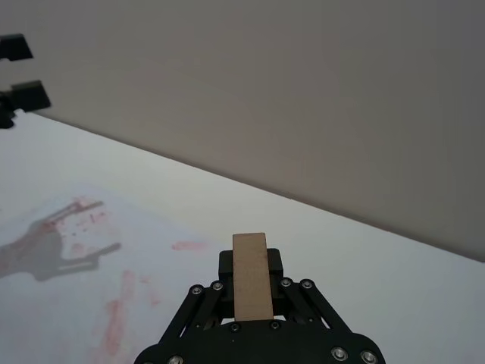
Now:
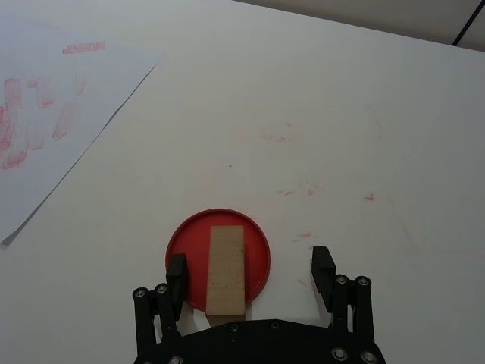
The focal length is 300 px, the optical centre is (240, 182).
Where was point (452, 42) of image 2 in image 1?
out of view
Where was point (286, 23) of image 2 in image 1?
[361, 237]
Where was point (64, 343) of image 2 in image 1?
out of view
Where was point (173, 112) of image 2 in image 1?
hidden
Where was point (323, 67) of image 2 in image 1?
[401, 291]
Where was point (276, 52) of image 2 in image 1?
[354, 268]
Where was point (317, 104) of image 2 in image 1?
[401, 337]
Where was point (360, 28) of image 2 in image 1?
[433, 250]
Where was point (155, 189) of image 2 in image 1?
out of view
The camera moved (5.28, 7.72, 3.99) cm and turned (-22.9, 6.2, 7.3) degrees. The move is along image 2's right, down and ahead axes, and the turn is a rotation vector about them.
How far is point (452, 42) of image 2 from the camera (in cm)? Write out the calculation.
Match in image 1: out of view, so can't triangulate
Estimated depth ≈ 31.6 cm
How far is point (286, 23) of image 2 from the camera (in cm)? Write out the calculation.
Match in image 1: (361, 237)
Lens distortion: small
With the camera's turn undone = (361, 237) rotated by (22.9, -6.2, -7.3) degrees = (324, 102)
Shift in y = 102 − 23 = 79 px
Pixels from centre = 102 − 182 = -80 px
Depth = (focal length × move down − pixels from centre × move ahead) ÷ shift = (300 × 7.72 − (-80) × 3.99) ÷ 79 = (2316 − (-319.2)) ÷ 79 = 2635.2 ÷ 79 = 33.4 cm
